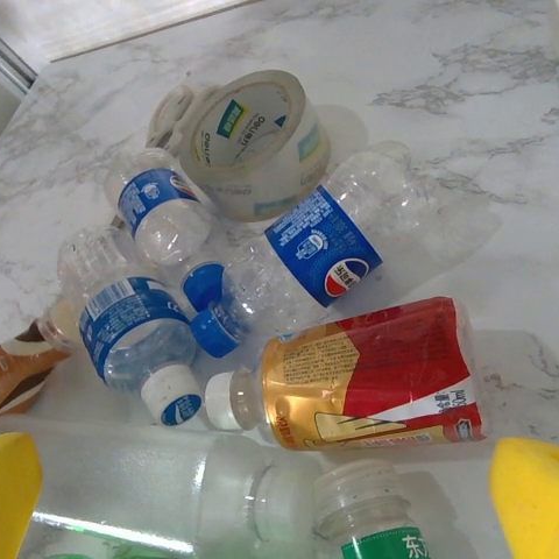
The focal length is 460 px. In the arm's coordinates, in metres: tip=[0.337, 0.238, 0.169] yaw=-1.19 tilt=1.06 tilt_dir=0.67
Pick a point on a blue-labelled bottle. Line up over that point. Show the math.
Blue-labelled bottle: pixel (134, 326)
Going straight down, the gripper lands at: (398, 515)
Error right in the picture ≈ -0.129 m
Error up in the picture ≈ 0.100 m
Picture right, in the arm's axes = (cos(yaw), sin(yaw)) = (cos(-1.19), sin(-1.19)) = (0.372, -0.928)
Picture up, in the arm's axes = (-sin(yaw), cos(yaw)) = (0.928, 0.372)
Move = error right × picture right + error up × picture up = -0.129 × (0.372, -0.928) + 0.100 × (0.928, 0.372) = (0.045, 0.157) m
Target = tip + move = (0.337, 0.238) + (0.045, 0.157) = (0.382, 0.395) m
Length of the move = √(0.045² + 0.157²) = 0.163 m
Lined up before moving (within 0.02 m)? 0.163 ≥ 0.02, so no
